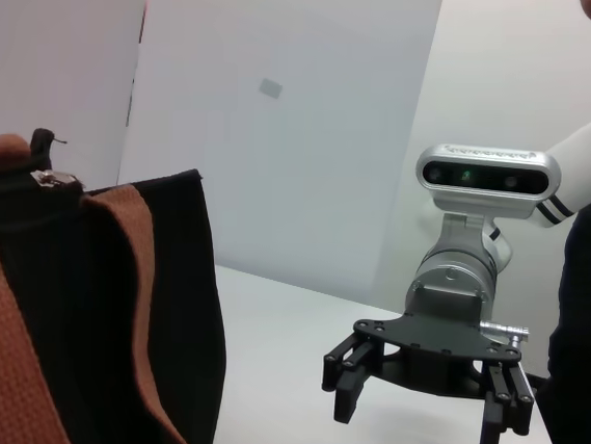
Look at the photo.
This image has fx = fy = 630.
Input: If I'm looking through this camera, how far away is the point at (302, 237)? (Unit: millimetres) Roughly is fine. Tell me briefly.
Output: Looks like 915 millimeters.
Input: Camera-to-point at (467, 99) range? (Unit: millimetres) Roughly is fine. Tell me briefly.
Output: I'd estimate 1696 millimeters.
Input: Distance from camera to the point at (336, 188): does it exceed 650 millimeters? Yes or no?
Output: yes
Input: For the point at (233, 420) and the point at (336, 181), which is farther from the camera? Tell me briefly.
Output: The farther one is the point at (336, 181).
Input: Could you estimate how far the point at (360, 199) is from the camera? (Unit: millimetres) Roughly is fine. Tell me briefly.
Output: I'd estimate 887 millimeters.
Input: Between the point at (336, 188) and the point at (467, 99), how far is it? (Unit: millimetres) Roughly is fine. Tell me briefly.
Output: Best guess: 940 millimeters.
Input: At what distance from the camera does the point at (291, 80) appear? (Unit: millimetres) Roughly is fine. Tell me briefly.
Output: It's roughly 886 millimeters from the lens.
